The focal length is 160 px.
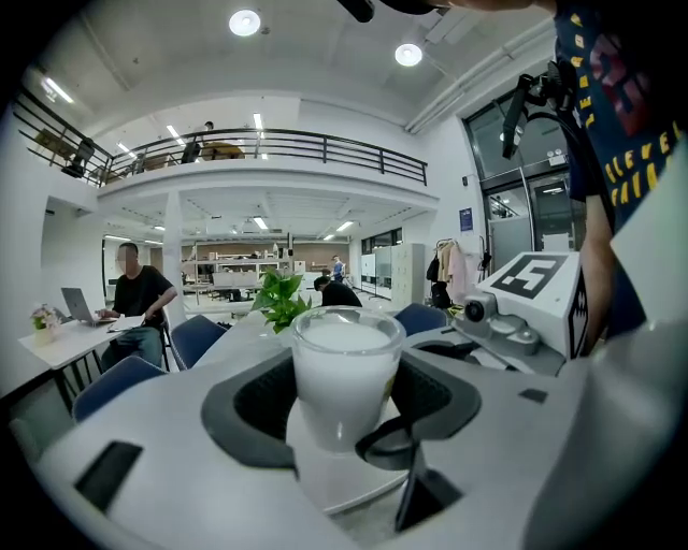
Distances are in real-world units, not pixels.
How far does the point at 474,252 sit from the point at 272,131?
4533mm

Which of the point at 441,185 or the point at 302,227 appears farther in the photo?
the point at 302,227

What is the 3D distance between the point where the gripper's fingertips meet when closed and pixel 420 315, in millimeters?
855

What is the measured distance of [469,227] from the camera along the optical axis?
2.810 metres

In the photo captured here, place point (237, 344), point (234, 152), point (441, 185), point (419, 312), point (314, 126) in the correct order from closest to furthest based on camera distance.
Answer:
point (237, 344) → point (419, 312) → point (234, 152) → point (314, 126) → point (441, 185)

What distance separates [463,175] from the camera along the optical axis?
2723 millimetres

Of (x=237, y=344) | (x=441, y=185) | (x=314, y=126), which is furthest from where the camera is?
(x=441, y=185)

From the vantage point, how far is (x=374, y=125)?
129.04 inches

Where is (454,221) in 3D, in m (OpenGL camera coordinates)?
(2.434, 1.097, -3.145)

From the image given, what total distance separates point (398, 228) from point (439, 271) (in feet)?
9.085

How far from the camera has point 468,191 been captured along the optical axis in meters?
2.709

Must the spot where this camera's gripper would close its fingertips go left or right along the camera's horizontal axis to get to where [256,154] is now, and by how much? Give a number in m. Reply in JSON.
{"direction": "left", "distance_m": 1.641}

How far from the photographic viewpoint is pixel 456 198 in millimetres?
3004

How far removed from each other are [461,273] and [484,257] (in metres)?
0.651

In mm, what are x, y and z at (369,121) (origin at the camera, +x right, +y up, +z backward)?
(617, 3776, -3229)

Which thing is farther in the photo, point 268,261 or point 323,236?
point 323,236

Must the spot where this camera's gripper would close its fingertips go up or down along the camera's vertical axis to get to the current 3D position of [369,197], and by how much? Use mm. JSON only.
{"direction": "up", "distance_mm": 1516}

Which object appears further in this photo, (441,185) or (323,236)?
(323,236)

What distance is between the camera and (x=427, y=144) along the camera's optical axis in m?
3.453

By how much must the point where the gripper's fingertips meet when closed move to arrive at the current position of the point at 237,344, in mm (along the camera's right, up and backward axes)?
(-469, -262, -477)

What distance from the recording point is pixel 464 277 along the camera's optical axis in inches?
112.79

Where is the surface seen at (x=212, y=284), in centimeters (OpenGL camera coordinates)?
(-222.5, -22.3, -228.6)

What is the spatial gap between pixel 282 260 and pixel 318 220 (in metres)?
2.901

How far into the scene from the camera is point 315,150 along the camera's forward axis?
2751 millimetres

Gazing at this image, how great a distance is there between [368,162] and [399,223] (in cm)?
237.6

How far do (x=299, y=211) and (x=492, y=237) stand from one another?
4703 millimetres

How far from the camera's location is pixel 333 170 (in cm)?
262.6
